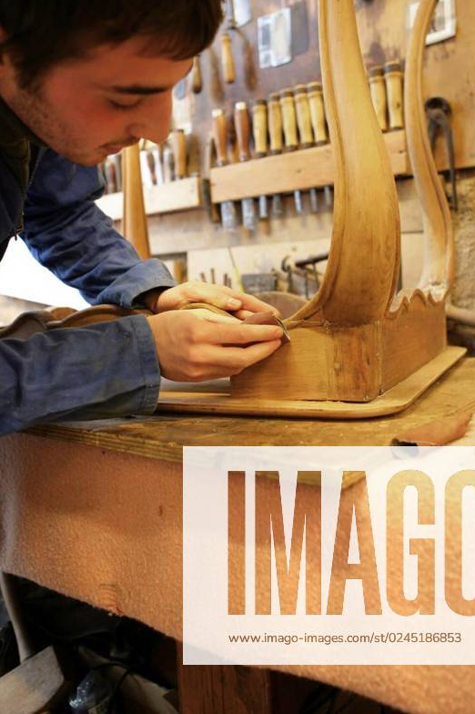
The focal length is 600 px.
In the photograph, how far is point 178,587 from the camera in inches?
25.9

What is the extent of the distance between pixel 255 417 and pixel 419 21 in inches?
41.6

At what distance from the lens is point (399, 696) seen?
497 millimetres

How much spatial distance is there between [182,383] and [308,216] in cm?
99

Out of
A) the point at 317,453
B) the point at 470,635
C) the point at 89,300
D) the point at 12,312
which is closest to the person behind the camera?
the point at 470,635

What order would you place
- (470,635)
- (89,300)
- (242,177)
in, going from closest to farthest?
1. (470,635)
2. (89,300)
3. (242,177)

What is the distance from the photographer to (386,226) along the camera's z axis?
0.77m

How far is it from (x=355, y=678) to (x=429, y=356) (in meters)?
0.69

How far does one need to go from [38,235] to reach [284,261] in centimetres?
92

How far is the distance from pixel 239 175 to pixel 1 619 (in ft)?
4.50

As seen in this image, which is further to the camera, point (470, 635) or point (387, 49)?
point (387, 49)

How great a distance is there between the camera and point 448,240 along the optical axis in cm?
137

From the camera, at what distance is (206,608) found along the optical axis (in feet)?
2.10

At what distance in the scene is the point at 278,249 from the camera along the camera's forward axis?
6.15 feet

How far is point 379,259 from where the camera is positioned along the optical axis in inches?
30.2

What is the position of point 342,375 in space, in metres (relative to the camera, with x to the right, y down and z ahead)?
(0.14, 0.02, 0.80)

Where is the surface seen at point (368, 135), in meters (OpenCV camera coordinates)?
(0.17, -0.29, 0.76)

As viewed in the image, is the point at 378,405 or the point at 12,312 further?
the point at 12,312

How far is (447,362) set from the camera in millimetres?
1096

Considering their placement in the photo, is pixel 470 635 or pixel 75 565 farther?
pixel 75 565

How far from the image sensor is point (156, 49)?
538 mm

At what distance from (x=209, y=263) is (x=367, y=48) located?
0.82 metres

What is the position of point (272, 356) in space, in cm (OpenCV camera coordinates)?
(5, 0, 82)
